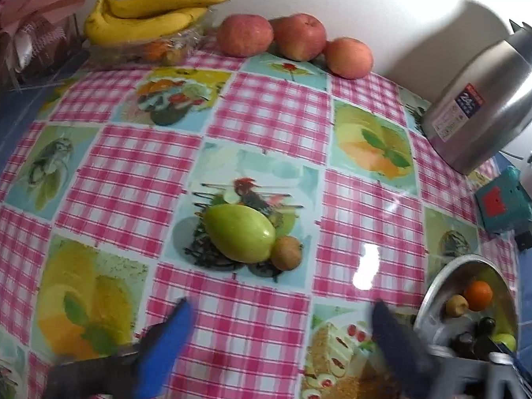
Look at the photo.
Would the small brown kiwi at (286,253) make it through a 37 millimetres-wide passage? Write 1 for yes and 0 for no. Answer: 1
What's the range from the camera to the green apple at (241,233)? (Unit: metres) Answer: 0.159 metres
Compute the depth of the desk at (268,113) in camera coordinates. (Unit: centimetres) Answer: 24.0 centimetres
